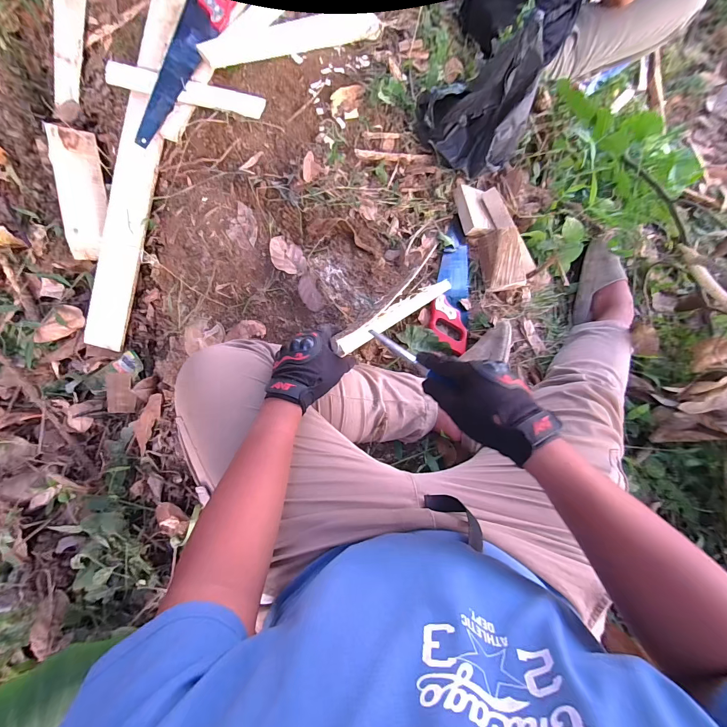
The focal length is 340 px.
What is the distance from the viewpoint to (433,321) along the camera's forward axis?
0.755 metres

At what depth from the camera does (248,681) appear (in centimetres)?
20.7

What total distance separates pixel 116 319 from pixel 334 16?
96.9cm

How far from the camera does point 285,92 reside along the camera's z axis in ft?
2.727

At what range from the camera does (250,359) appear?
51.8 cm

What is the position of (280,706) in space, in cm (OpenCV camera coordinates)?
(-4.6, 18.9, 18.8)

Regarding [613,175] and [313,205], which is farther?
[613,175]

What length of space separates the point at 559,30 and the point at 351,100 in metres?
0.845

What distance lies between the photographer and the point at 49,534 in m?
0.613

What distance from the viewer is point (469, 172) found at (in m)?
0.908

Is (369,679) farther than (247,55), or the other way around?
(247,55)

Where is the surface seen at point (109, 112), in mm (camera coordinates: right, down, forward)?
(-653, -644, 864)

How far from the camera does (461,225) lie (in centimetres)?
89.7

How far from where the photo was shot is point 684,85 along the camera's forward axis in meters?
1.678

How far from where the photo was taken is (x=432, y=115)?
838 mm

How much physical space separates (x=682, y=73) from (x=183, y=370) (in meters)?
2.581

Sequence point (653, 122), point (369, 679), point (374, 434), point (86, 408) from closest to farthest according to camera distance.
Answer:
point (369, 679)
point (374, 434)
point (86, 408)
point (653, 122)

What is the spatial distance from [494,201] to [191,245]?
2.446ft

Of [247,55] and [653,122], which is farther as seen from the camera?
[653,122]

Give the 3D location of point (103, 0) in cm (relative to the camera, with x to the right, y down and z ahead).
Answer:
(-67.5, -94.2, 87.0)

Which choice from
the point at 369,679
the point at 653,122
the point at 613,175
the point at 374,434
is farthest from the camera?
the point at 653,122

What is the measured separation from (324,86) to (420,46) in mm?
401

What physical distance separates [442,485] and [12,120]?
1.322 metres
